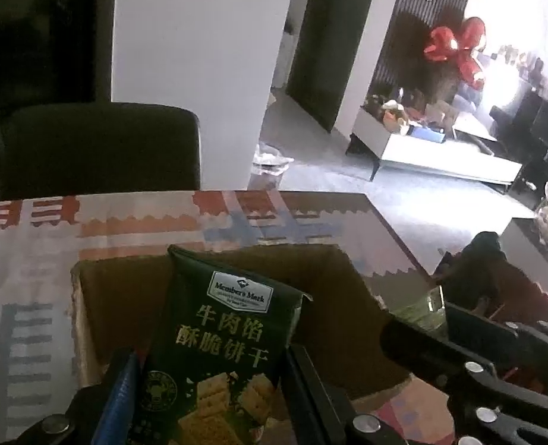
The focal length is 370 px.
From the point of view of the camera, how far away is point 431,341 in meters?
0.130

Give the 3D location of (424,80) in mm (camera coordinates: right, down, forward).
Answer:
(1183, -1094, 2494)

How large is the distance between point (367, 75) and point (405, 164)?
27.44 inches

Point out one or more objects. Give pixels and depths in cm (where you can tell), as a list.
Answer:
- open cardboard box (95, 317)
- dark green cracker packet (217, 382): 10.6 cm

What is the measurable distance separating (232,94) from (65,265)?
1.086 m

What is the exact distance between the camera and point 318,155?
259.8 centimetres

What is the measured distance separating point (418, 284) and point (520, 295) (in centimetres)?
23.2

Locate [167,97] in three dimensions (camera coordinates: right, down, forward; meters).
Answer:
(-0.373, -0.471, 1.254)

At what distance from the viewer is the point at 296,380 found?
0.323 ft

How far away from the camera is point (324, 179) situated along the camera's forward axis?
2355 mm

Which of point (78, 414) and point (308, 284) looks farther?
point (308, 284)

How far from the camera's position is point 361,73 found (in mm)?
2525

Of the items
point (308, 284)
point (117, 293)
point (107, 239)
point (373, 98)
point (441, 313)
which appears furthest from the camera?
point (373, 98)

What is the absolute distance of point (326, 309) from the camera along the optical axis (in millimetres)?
362

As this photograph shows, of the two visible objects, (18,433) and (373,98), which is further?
(373,98)

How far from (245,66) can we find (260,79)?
3.36 inches

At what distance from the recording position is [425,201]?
8.290 ft

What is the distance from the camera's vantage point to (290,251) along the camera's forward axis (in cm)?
32.4
